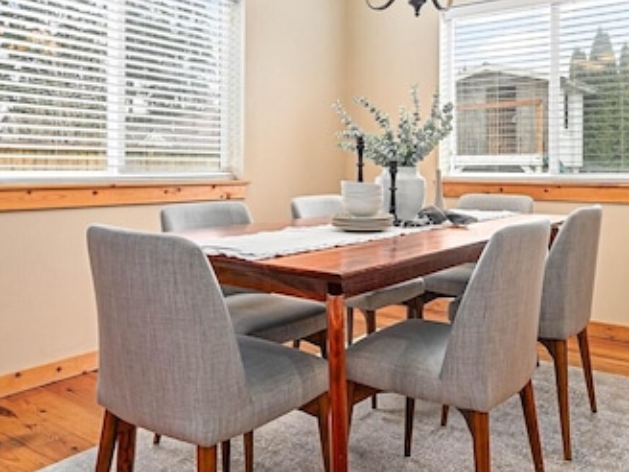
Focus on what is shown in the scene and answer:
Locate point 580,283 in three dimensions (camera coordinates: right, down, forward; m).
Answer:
(0.96, 0.17, 2.20)

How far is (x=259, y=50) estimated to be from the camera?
3863mm

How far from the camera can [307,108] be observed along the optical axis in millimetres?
4276

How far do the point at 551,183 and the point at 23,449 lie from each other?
9.82ft

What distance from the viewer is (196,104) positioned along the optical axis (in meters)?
3.62

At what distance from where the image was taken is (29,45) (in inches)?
111

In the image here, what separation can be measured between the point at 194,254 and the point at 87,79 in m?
2.09

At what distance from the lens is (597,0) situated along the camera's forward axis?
343 centimetres

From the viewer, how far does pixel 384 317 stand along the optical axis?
4.21 meters

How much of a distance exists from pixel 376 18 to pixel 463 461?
3.19 meters

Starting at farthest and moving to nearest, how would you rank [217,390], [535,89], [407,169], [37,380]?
[535,89], [37,380], [407,169], [217,390]

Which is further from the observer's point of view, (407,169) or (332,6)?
(332,6)

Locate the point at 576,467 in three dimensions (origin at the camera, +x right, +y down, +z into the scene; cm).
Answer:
(88, 77, 211)

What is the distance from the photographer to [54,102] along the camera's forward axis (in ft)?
9.65

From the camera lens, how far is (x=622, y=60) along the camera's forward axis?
11.1 ft

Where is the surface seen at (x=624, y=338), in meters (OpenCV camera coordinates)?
(1.79, 0.58, 3.52)

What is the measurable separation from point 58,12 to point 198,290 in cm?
216

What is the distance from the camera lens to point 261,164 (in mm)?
3978

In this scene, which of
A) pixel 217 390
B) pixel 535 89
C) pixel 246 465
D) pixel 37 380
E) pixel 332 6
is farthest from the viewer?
pixel 332 6

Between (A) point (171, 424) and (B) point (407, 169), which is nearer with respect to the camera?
(A) point (171, 424)

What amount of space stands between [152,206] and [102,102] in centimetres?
60

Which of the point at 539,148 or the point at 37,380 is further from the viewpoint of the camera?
the point at 539,148

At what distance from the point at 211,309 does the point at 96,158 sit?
2.05m
